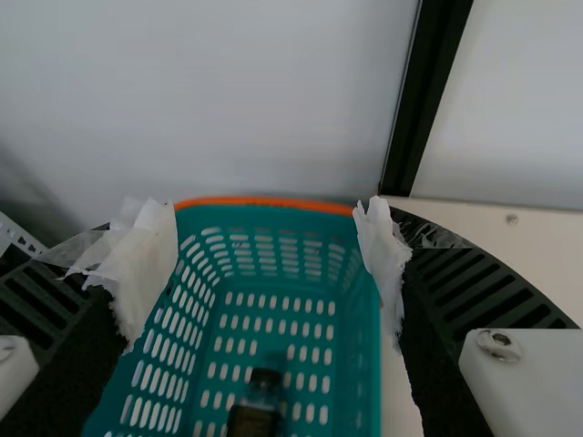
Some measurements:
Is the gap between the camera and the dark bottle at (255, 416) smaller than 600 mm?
yes
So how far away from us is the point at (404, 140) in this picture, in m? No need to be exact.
0.42 m
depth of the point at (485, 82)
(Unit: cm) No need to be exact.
39 cm
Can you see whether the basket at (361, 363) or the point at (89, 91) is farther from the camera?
the point at (89, 91)
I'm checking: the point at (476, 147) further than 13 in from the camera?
yes
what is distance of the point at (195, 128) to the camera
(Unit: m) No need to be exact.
0.53 m
